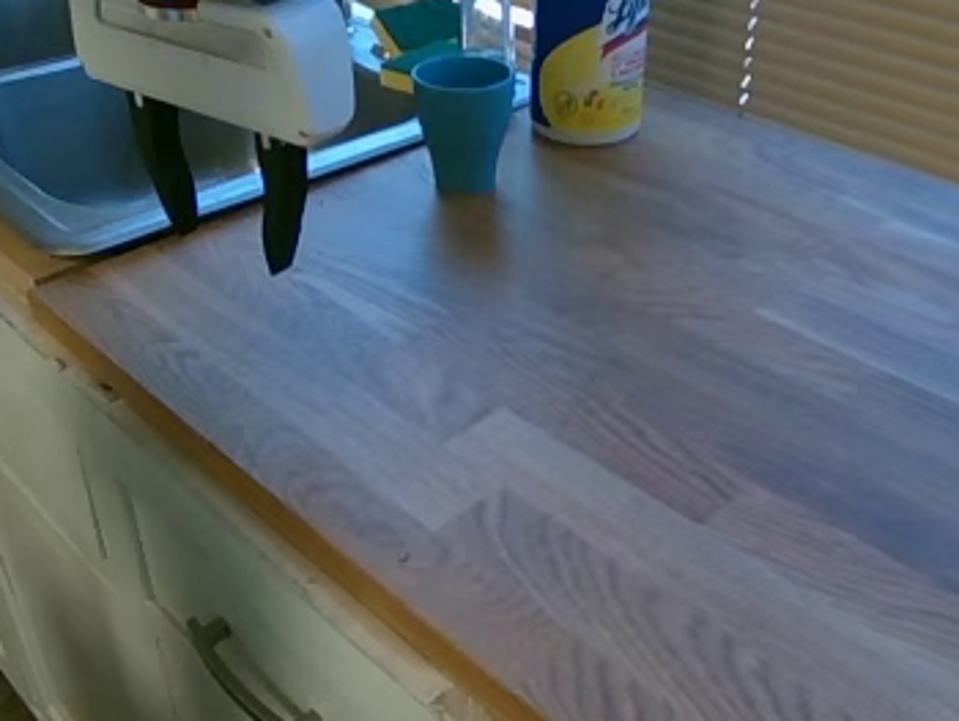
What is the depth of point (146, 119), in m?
0.655
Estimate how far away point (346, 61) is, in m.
0.567
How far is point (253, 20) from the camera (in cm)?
53.8
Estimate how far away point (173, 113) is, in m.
0.658
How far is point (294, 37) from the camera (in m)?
0.537
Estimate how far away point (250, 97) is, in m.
0.578
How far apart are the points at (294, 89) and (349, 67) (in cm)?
3.6
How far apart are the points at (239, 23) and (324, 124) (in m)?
0.066
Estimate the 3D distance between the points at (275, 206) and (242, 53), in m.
0.091
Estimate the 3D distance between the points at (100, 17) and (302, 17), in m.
0.161
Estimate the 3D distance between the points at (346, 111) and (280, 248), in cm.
10.7
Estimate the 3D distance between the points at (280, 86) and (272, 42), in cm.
2.6
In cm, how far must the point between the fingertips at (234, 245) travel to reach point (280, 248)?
5.3
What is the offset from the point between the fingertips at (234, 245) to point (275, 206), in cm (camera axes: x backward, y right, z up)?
6.0, 3.9, 1.9
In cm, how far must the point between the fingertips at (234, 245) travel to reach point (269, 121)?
12.6
